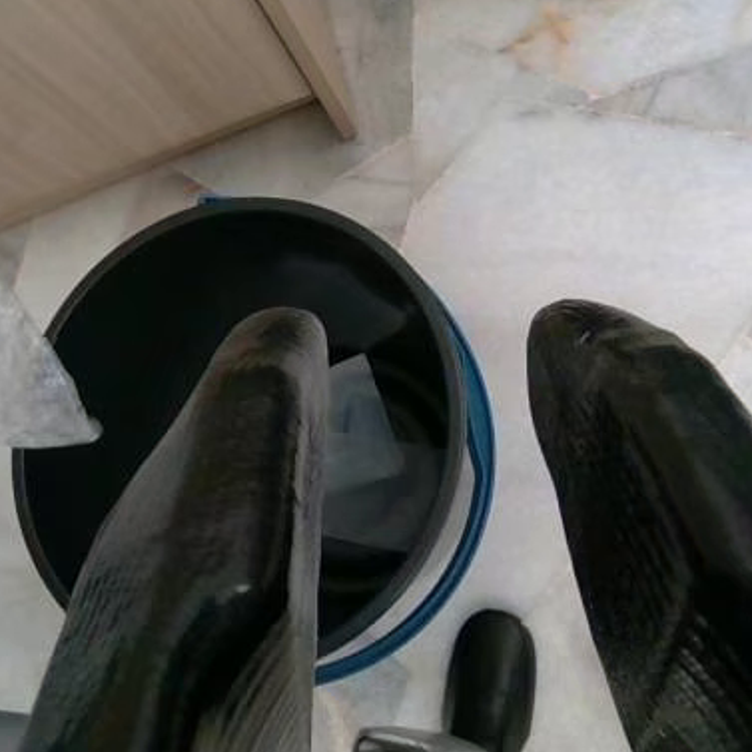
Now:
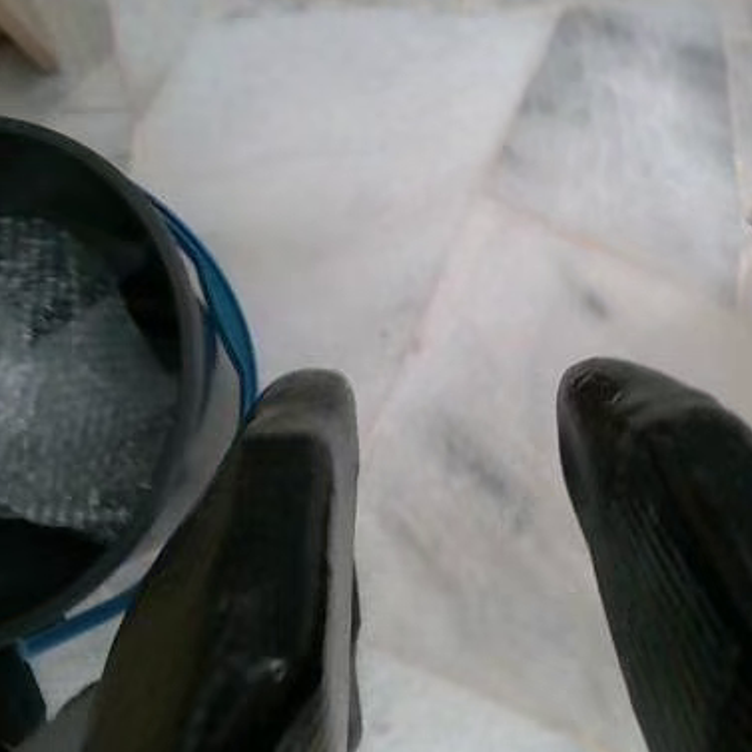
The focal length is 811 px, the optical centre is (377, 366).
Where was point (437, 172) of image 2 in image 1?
[704, 303]
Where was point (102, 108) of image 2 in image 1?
[388, 180]
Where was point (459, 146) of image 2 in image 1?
[733, 281]
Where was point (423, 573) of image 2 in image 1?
[607, 707]
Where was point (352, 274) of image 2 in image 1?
hidden
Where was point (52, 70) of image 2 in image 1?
[350, 138]
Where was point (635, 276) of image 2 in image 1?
out of view
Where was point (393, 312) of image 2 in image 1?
hidden
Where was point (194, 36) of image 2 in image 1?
[486, 128]
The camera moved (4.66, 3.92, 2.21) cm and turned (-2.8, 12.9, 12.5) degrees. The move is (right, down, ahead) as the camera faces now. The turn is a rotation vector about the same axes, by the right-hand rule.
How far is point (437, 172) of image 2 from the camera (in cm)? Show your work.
In image 1: (704, 303)
Lens distortion: small
Corrected for the turn = (704, 303) rotated by (2.8, -12.9, -12.5) degrees = (485, 221)
Parallax in y = 221 − 172 = 49 px
Pixels from centre = 221 − 366 = -145 px
Depth = (focal length × move down − pixels from centre × move ahead) ÷ parallax = (811 × 3.92 − (-145) × 2.21) ÷ 49 = (3179.12 − (-320.45)) ÷ 49 = 3499.57 ÷ 49 = 71.4 cm
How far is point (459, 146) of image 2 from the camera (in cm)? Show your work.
In image 1: (733, 281)
Lens distortion: small
Corrected for the turn = (733, 281) rotated by (2.8, -12.9, -12.5) degrees = (506, 196)
Parallax in y = 196 − 146 = 50 px
Pixels from centre = 196 − 366 = -170 px
Depth = (focal length × move down − pixels from centre × move ahead) ÷ parallax = (811 × 3.92 − (-170) × 2.21) ÷ 50 = (3179.12 − (-375.7)) ÷ 50 = 3554.82 ÷ 50 = 71.1 cm
